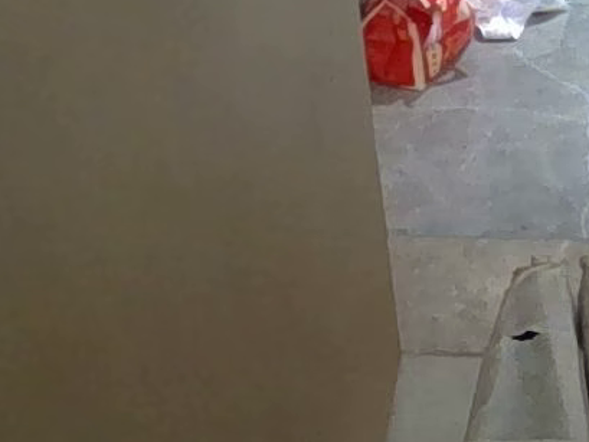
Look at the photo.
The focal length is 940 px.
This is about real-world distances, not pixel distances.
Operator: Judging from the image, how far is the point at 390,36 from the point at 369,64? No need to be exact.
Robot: Approximately 7 cm
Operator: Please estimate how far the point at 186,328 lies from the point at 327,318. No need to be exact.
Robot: Approximately 31 cm
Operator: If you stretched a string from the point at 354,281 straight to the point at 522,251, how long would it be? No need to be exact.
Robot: Approximately 47 cm
